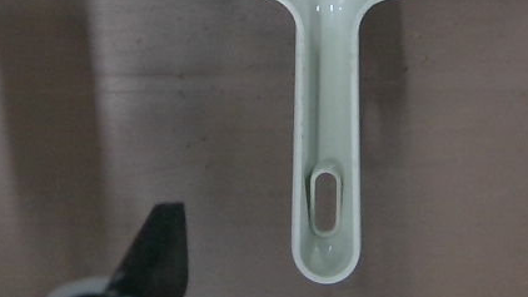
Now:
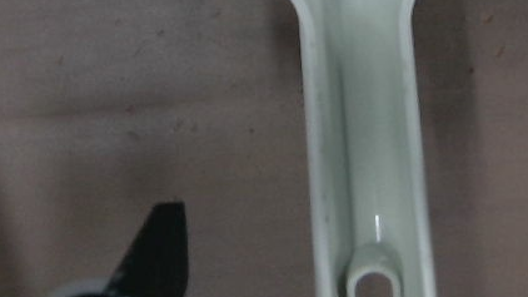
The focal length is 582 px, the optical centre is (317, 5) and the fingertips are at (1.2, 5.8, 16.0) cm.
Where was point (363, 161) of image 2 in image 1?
[326, 111]
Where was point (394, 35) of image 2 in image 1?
[349, 40]
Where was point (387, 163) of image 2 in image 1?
[340, 115]
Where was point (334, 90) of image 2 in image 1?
[313, 69]
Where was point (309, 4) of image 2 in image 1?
[302, 17]
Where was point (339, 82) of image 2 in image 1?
[316, 65]
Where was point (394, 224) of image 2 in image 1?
[341, 148]
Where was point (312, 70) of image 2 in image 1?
[301, 55]
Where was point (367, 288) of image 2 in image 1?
[322, 185]
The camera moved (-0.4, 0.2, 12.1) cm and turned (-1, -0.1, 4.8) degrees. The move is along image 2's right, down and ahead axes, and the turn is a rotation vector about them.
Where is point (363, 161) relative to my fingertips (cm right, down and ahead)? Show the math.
Match in image 1: (326, 111)
Lens distortion: small
With the camera's turn undone = (326, 111) rotated by (1, 0.1, -4.8) degrees = (335, 99)
Shift in y = 99 - 161 = -62 px
Pixels from centre = 99 - 5 = 94 px
Depth = (focal length · move down - pixels from centre · move ahead) / shift = (582 · 0.2 - 94 · 12.1) / (-62) = (116.4 - 1137.4) / (-62) = -1021 / (-62) = 16.5 cm
Right of the camera = (x - centre x) · depth / focal length = (363 - 317) · 16.5 / 582 = 1.3 cm
Down from the camera = (y - centre y) · depth / focal length = (161 - 5) · 16.5 / 582 = 4.4 cm
Offset = (right, down, depth) - fingertips = (1.3, 4.4, 16.5) - (1.2, 5.8, 16.0) = (0.1, -1.4, 0.5) cm
Between the fingers? maybe
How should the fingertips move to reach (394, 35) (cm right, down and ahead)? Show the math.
Match in image 1: (349, 40)
Lens distortion: small
With the camera's turn undone = (349, 40) rotated by (1, 0.1, -4.8) degrees = (352, 27)
Shift in x = 352 - 394 = -42 px
Pixels from centre = 352 - 317 = 35 px
Depth = (focal length · move right - pixels from centre · move ahead) / shift = (582 · (-0.4) - 35 · 12.1) / (-42) = (-232.8 - 423.5) / (-42) = -656.3 / (-42) = 15.6 cm
Right of the camera = (x - centre x) · depth / focal length = (394 - 317) · 15.6 / 582 = 2.1 cm
Down from the camera = (y - centre y) · depth / focal length = (35 - 5) · 15.6 / 582 = 0.8 cm
Offset = (right, down, depth) - fingertips = (2.1, 0.8, 15.6) - (1.2, 5.8, 16.0) = (0.9, -5.0, -0.4) cm
Between the fingers? no
